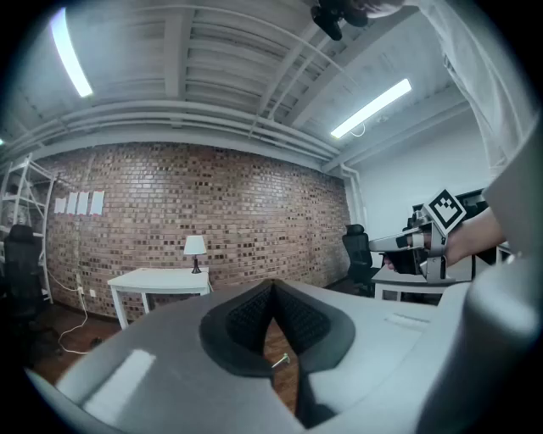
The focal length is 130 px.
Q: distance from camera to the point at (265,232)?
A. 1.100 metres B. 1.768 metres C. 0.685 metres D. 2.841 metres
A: B. 1.768 metres
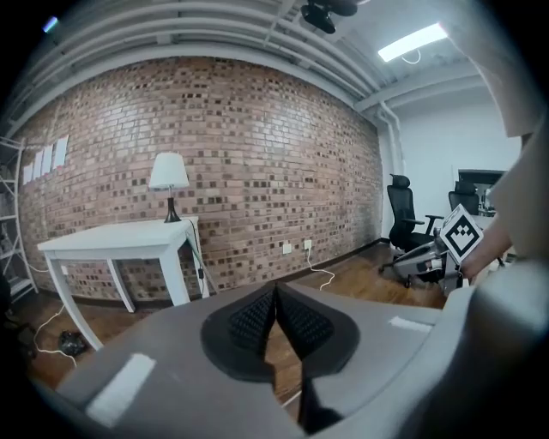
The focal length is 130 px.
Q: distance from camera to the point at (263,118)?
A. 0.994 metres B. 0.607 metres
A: A. 0.994 metres
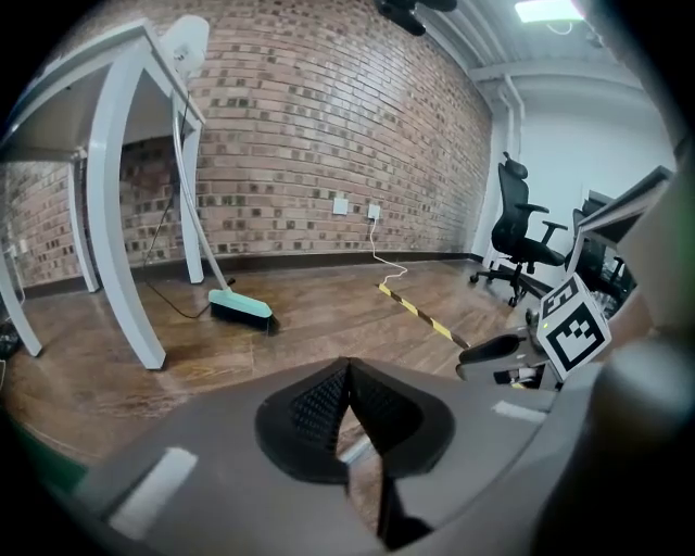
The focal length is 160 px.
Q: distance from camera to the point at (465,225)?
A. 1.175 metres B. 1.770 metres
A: B. 1.770 metres
